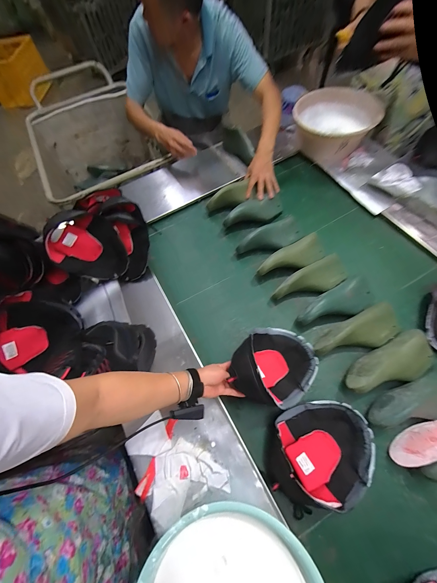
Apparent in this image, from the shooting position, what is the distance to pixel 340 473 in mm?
482

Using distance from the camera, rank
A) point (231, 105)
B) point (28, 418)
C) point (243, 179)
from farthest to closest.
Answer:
point (231, 105) > point (243, 179) > point (28, 418)

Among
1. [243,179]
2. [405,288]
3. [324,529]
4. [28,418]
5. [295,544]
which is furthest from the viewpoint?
[243,179]

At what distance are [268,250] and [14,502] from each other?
0.787 meters

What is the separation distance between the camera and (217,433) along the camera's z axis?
0.539 metres

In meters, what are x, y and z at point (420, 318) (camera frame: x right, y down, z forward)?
(0.564, 0.076, 0.628)

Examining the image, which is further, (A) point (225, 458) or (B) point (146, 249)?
(B) point (146, 249)

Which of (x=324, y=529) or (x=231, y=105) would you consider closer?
(x=324, y=529)

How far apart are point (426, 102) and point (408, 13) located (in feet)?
1.153

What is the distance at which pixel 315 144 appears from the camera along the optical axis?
874 mm

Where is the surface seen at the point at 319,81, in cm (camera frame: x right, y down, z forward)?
(58.1, -120.7, 129.3)

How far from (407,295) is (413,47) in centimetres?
67.2

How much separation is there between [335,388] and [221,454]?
32.7cm

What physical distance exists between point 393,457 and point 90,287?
2.910 feet

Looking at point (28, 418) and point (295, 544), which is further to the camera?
point (295, 544)

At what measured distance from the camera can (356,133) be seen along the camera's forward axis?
81.5cm

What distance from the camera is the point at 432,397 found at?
1.605 feet

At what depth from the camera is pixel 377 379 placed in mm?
511

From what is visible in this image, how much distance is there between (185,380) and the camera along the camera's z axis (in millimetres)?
470

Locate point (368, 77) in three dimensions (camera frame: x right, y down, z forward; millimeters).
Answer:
(587, -836, 880)

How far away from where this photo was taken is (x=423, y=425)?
20.66 inches

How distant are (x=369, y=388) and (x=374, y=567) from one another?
33.1cm

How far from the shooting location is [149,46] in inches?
35.82
